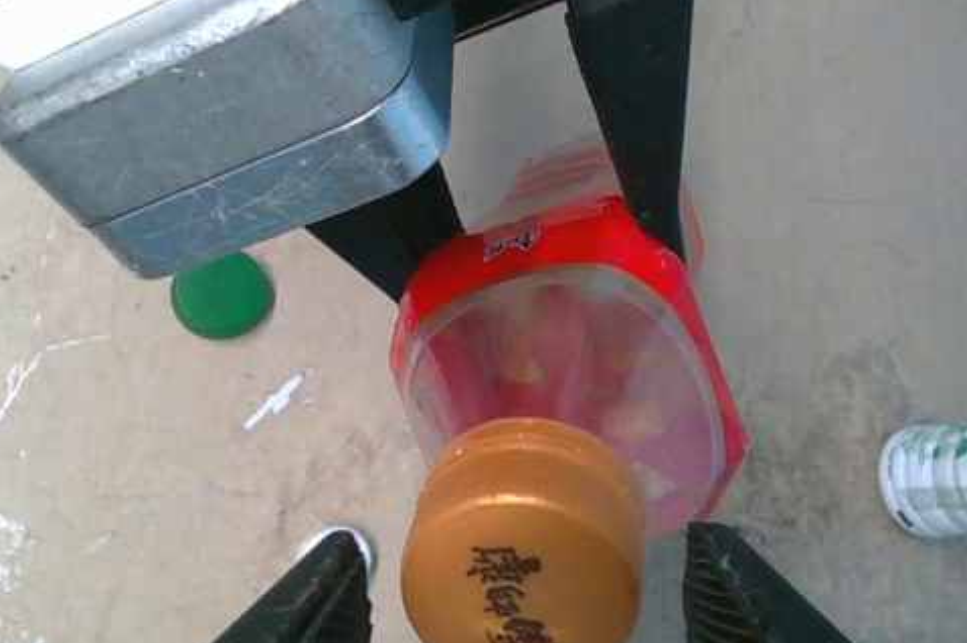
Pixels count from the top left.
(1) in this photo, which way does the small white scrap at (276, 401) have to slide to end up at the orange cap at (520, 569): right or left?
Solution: Right
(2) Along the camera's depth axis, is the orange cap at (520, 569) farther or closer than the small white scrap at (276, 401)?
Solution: Closer
